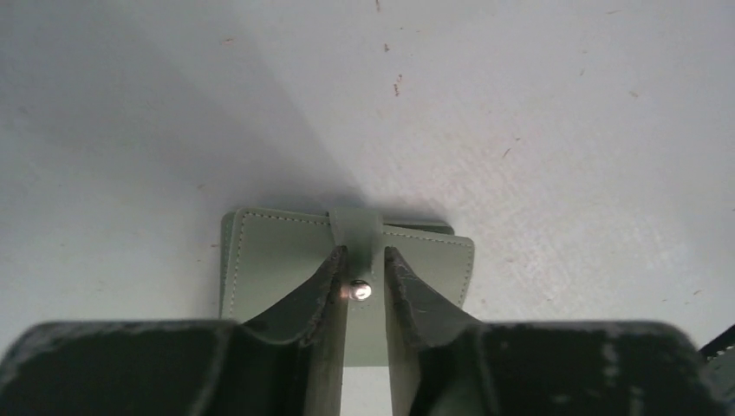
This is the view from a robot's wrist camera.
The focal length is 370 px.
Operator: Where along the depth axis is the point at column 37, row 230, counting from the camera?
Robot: The camera is 13.8 cm from the point at column 37, row 230.
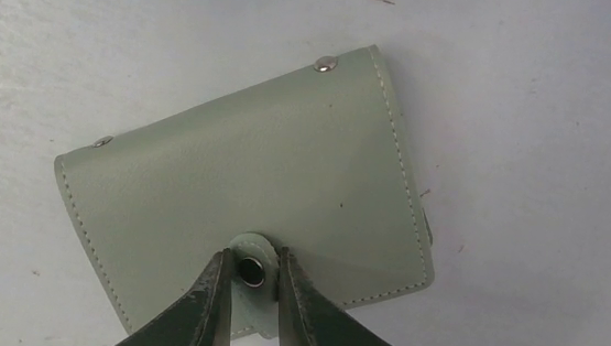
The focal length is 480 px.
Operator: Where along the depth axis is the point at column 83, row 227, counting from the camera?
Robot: The camera is 14.0 cm from the point at column 83, row 227.
